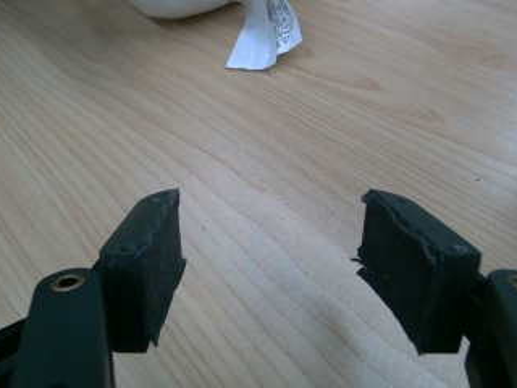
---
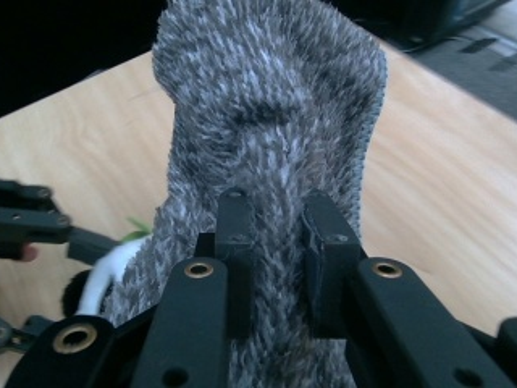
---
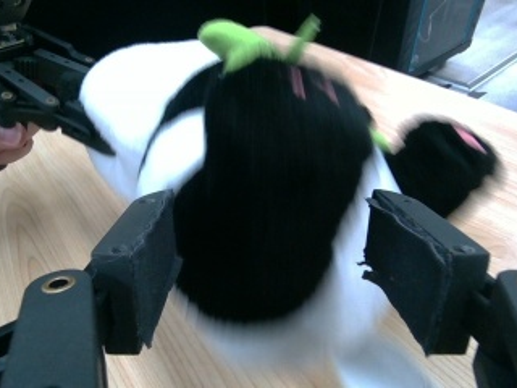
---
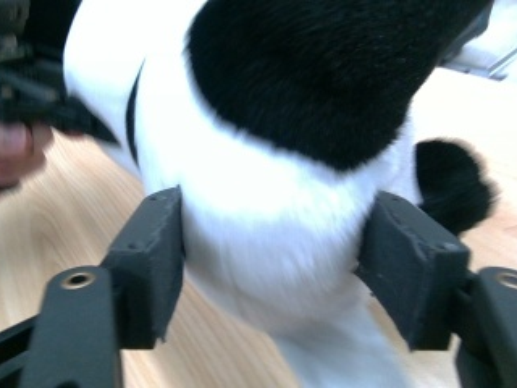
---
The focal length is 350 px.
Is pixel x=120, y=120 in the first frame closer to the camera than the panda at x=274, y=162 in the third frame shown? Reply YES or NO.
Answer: NO
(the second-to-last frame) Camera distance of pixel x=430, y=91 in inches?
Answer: about 16.8 inches
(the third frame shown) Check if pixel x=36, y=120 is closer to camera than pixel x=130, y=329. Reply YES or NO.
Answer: NO
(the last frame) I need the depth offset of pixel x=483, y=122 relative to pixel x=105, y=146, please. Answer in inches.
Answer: about 5.3 inches
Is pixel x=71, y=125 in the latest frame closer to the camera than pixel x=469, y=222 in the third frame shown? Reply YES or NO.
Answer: YES
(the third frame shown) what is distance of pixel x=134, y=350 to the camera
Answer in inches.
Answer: about 2.8 inches
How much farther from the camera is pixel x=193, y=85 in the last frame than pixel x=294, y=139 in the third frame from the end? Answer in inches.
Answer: 1.0 inches
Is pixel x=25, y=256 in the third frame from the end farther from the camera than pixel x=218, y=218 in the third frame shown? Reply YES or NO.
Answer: YES
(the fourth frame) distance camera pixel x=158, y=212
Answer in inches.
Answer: about 3.2 inches
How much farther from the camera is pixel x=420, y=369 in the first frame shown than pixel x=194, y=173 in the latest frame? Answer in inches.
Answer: 0.8 inches
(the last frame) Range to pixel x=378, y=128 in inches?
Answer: about 3.8 inches
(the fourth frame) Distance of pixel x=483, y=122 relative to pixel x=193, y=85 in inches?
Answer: about 13.1 inches
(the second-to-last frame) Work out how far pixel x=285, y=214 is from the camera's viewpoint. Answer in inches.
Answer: about 4.8 inches
